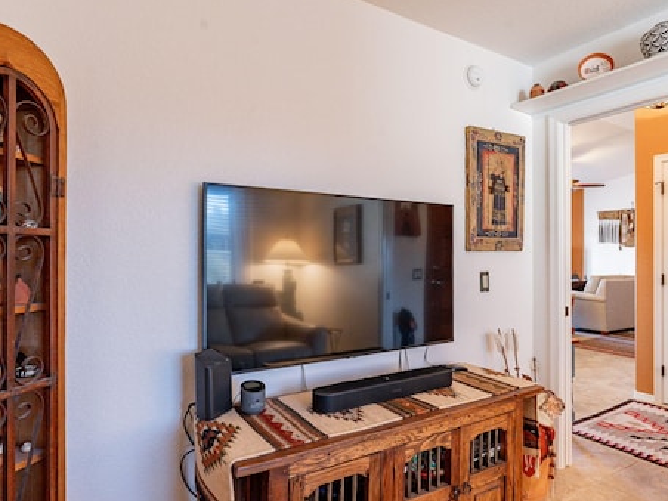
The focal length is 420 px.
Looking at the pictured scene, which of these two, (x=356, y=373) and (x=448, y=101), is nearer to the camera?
(x=356, y=373)

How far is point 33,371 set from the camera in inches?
45.7

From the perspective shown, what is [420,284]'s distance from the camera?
74.4 inches

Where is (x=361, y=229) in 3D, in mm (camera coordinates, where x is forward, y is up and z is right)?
(1737, 84, 119)

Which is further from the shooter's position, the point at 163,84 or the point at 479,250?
the point at 479,250

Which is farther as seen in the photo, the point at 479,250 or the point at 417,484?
the point at 479,250

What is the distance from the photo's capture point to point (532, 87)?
8.20 ft

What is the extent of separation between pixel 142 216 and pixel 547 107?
2.27 metres

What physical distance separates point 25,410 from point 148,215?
0.68 meters

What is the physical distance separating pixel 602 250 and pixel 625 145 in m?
3.16

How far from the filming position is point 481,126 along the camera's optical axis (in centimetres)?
238

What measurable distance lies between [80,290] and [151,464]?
2.17 ft

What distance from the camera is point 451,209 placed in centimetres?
202

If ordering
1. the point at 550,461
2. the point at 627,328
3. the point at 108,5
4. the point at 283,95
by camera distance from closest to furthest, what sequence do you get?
the point at 108,5, the point at 283,95, the point at 550,461, the point at 627,328

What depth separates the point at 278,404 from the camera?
1.53 m

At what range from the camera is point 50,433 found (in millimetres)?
1169

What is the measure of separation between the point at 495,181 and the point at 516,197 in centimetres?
19

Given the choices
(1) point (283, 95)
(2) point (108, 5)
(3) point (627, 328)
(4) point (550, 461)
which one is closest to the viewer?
(2) point (108, 5)

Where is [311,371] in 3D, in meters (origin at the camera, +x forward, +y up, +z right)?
(1.80, -0.53, -0.09)

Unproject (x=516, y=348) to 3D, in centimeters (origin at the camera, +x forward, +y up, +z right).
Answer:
(236, -57, 107)

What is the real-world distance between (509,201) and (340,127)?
118 centimetres

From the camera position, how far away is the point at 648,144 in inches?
137

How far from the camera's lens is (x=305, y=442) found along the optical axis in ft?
4.05
